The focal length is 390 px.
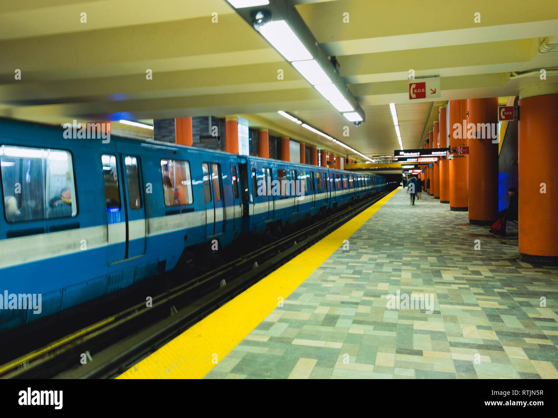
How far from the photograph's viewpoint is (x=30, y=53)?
6.59 metres

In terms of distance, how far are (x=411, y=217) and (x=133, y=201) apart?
14.3 meters

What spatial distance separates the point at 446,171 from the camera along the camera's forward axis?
26551 mm

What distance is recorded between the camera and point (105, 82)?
8.42m

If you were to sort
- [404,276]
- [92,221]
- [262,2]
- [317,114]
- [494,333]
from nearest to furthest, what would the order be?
1. [262,2]
2. [494,333]
3. [92,221]
4. [404,276]
5. [317,114]

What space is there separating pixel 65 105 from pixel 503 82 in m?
10.6

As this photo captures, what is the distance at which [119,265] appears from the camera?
5480 mm

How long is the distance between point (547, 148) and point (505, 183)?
8.72 metres

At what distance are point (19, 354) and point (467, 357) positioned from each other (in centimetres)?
469

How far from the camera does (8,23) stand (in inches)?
221

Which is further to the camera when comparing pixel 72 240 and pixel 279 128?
pixel 279 128

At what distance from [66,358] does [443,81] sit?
8.46 m

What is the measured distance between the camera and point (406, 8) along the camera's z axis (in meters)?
5.33

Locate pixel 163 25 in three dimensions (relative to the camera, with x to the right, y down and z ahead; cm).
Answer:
(-181, -288, 609)

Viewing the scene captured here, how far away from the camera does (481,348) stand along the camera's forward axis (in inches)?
149

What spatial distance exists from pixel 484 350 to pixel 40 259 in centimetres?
470

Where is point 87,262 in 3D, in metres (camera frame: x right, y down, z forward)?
(-2.42, 0.69, 4.93)

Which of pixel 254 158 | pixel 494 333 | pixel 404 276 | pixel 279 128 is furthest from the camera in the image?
pixel 279 128

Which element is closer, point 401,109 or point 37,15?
point 37,15

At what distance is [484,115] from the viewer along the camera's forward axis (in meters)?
13.7

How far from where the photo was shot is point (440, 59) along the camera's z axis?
702 cm

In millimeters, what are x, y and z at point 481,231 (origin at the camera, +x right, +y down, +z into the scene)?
(6504, 711, 12444)

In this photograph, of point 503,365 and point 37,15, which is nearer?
point 503,365
